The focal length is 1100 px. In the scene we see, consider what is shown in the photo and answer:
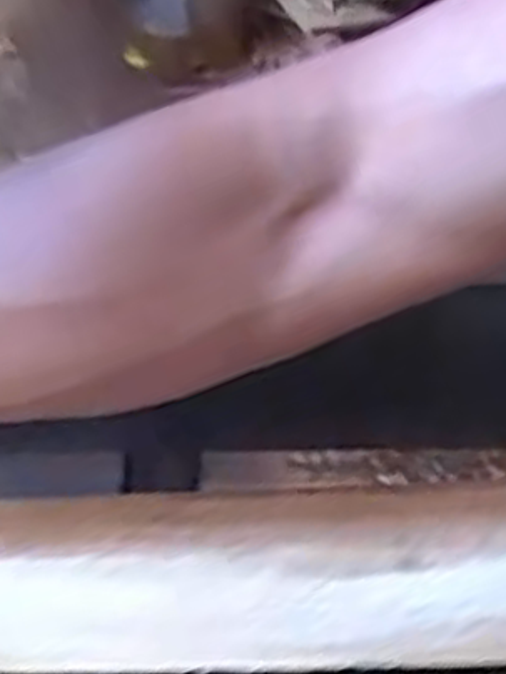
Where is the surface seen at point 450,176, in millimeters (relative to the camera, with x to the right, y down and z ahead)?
(53, -44, 299)

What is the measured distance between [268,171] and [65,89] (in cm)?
38.6

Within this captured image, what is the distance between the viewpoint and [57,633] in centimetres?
38.4

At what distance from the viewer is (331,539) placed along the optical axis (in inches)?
15.30

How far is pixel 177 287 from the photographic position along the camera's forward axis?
1.099ft

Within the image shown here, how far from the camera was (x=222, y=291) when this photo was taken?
1.106 ft

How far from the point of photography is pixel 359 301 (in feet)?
1.118

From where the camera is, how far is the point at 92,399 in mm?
357

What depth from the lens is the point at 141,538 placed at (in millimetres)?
398

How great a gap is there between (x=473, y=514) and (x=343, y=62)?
166mm

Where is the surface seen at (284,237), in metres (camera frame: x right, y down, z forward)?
(0.010, -0.030, 0.333)

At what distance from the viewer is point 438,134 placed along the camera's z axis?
0.295 m

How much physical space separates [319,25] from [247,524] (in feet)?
1.157

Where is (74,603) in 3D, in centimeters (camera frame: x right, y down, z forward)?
(-6.1, 8.9, 38.4)

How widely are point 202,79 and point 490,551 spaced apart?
1.433 ft

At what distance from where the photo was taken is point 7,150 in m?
0.716
